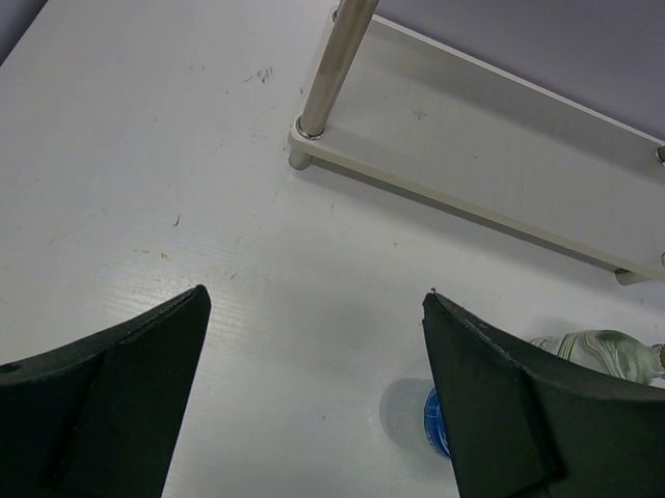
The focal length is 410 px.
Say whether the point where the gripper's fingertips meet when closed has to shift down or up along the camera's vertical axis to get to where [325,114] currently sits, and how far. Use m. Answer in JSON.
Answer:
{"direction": "up", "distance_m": 0.145}

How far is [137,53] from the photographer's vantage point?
45.4cm

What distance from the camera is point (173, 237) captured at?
0.40 metres

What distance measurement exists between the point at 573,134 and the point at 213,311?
1.567 feet

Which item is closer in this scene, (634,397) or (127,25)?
(634,397)

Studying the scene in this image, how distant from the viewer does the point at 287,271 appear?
0.42 meters

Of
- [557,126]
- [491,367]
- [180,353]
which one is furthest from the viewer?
[557,126]

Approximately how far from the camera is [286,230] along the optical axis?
1.434 ft

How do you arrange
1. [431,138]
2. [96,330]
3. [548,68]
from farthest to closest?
[548,68], [431,138], [96,330]

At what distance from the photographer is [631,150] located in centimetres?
52.4

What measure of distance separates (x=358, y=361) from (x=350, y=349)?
0.59 inches

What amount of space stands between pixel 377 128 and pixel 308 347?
23.8cm

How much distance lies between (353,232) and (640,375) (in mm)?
288

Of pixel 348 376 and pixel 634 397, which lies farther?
pixel 348 376

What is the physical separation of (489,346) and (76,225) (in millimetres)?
405

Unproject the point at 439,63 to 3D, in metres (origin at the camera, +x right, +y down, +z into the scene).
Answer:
(0.128, -0.223, 0.479)

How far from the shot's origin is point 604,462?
2.18 inches

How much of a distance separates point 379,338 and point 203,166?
0.860 ft

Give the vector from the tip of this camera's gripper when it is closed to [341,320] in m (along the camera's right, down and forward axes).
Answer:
(0.017, 0.053, 0.274)

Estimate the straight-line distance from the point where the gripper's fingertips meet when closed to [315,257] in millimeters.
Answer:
287

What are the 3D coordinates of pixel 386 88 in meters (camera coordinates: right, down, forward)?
(0.061, -0.180, 0.447)

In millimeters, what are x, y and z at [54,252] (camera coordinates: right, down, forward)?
(-255, 1, 371)

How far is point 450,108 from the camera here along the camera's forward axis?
46.3 cm

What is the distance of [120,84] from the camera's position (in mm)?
438

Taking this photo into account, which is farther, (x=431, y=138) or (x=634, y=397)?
(x=431, y=138)

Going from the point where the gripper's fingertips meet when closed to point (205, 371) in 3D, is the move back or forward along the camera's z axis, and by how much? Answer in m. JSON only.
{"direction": "forward", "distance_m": 0.225}

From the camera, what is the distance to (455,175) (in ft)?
1.43
